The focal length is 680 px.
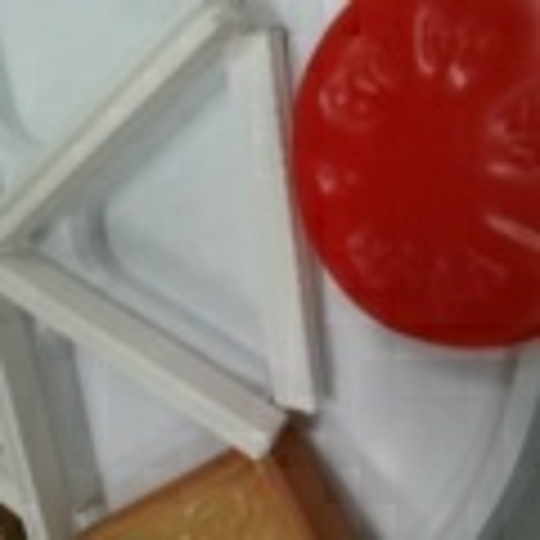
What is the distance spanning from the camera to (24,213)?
156 millimetres

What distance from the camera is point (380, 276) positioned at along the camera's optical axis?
0.434ft

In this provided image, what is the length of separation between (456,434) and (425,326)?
0.099 feet

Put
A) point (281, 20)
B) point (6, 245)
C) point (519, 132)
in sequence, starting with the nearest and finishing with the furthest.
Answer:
point (519, 132)
point (281, 20)
point (6, 245)

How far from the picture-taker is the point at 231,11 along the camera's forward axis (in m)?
0.125

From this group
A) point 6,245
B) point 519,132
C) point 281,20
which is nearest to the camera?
point 519,132

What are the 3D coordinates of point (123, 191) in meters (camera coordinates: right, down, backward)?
(-0.041, -0.024, -0.165)

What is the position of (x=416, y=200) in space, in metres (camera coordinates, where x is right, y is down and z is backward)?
(0.022, -0.017, -0.124)

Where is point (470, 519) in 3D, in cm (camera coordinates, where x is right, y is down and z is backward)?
(3.6, 4.7, -14.1)

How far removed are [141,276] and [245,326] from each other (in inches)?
1.20

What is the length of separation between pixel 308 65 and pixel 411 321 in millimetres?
53

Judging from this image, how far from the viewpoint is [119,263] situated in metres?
0.171

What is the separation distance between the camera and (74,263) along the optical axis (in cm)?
16.8

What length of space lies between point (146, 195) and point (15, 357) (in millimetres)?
56

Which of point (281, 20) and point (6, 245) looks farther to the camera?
point (6, 245)

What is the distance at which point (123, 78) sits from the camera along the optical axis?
0.441ft

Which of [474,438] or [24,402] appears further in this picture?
[24,402]

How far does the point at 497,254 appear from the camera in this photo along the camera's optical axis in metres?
0.118

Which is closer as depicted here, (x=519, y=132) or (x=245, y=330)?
(x=519, y=132)

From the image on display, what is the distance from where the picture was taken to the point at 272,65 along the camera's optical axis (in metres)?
0.131

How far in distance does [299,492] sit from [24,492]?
8.2 centimetres

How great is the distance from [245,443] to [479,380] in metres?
0.051

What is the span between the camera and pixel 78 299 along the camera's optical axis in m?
0.161
